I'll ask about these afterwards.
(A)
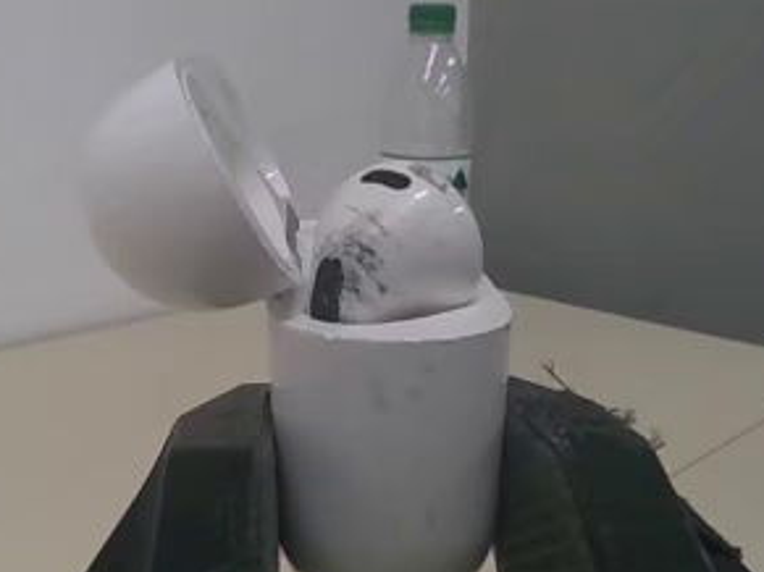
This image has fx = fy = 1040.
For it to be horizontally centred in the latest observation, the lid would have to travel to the right.
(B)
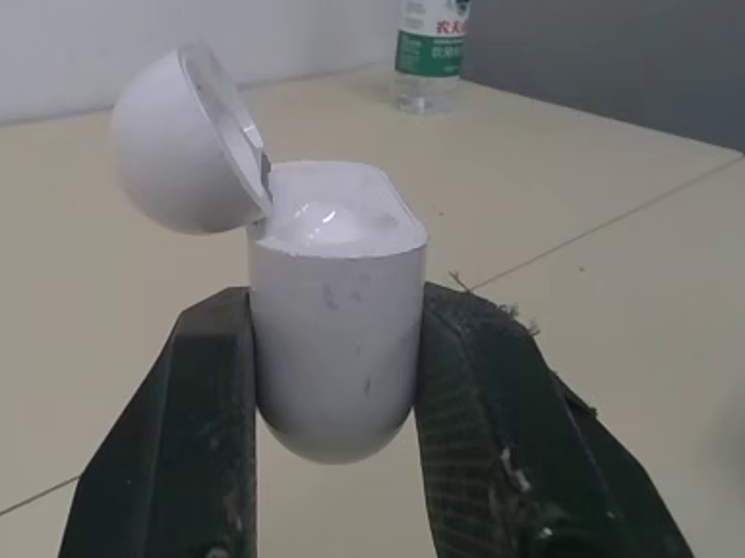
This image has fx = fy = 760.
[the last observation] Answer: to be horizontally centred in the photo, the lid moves right.
